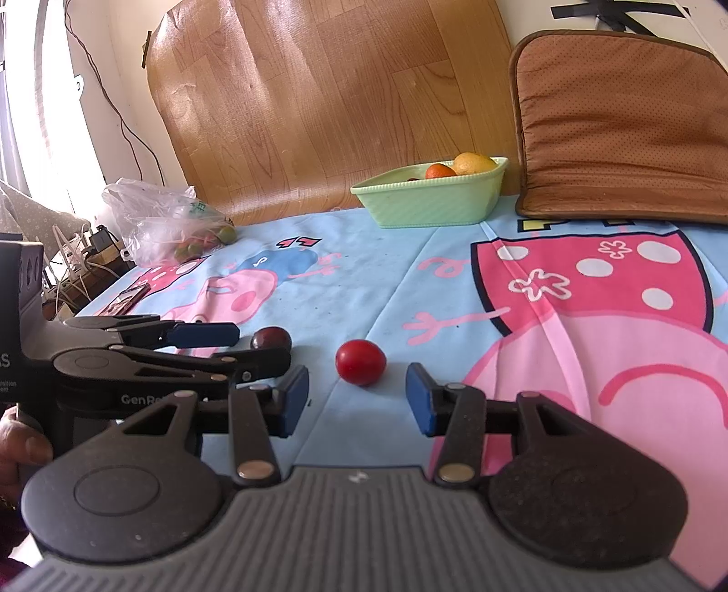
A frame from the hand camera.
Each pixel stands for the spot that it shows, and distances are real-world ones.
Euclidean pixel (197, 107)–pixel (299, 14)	329 millimetres.
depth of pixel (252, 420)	73 millimetres.
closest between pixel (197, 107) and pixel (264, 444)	Pixel (264, 444).
